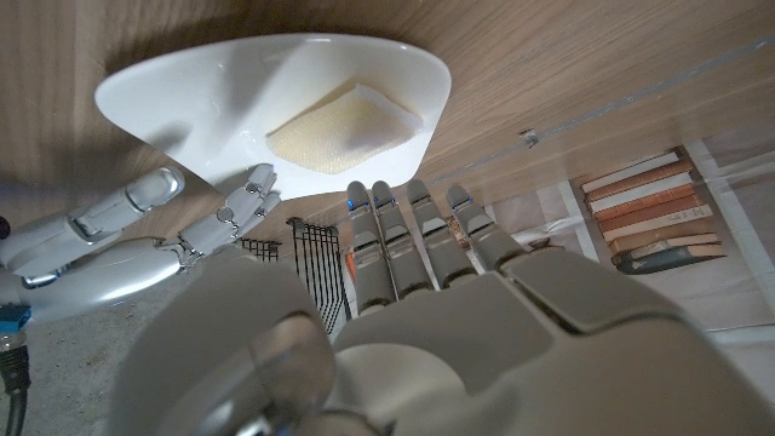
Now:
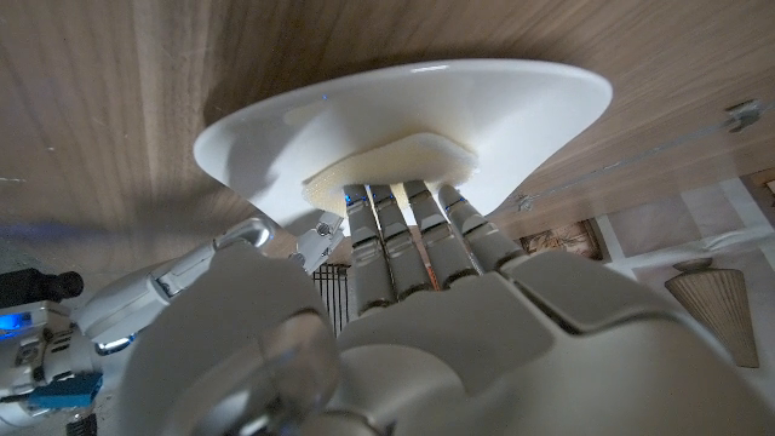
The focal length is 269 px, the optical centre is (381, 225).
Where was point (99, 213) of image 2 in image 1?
[14, 155]
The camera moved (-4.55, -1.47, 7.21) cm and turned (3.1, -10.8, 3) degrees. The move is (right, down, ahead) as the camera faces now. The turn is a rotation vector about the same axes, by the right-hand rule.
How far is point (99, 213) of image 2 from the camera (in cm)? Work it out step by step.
Match in image 1: (14, 155)
Lens distortion: small
With the camera's turn undone = (14, 155) rotated by (-3.1, 10.8, -3) degrees = (131, 196)
Disparity in x = 131 − 99 = 32 px
Pixels from centre = 131 − 381 = -250 px
Depth = (focal length × move right − pixels from centre × move ahead) / disparity = (269 × (-4.55) − (-250) × 7.21) / 32 = (-1223.95 − (-1802.5)) / 32 = 578.55 / 32 = 18.1 cm
